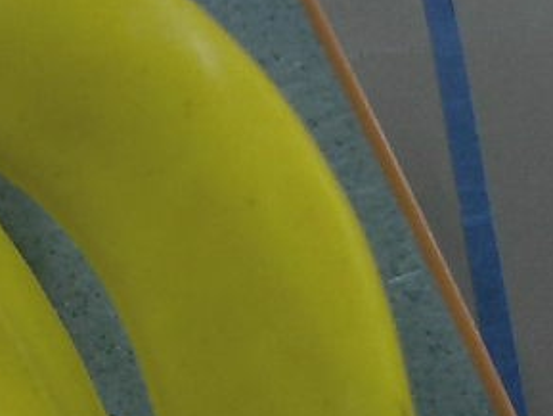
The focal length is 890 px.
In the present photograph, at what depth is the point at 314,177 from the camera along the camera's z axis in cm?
11.6

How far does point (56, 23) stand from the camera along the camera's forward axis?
0.109 m

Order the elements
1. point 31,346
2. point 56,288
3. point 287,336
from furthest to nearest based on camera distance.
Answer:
point 56,288 → point 31,346 → point 287,336

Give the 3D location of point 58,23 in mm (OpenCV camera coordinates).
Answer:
(-27, -23, 109)

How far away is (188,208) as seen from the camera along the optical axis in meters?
0.105

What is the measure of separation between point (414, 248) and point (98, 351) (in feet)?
0.255

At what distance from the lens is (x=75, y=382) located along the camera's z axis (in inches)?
7.07

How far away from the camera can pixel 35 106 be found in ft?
0.355

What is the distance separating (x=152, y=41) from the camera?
0.365 feet

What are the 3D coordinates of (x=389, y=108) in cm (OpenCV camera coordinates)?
(3.5, -3.1, 28.0)

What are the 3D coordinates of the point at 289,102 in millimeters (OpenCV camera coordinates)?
(3, -25, 215)

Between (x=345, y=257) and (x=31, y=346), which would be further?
(x=31, y=346)

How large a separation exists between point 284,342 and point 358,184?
0.377 feet

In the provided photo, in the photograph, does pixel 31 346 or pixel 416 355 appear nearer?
pixel 31 346

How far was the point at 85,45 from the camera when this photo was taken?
109mm

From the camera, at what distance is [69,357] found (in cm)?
18.3

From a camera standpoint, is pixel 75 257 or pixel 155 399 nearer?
pixel 155 399

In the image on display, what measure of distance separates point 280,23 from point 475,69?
99 mm

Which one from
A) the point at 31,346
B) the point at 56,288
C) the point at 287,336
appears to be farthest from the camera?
the point at 56,288

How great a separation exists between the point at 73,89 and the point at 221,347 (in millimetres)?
36

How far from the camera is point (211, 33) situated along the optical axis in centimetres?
12.1
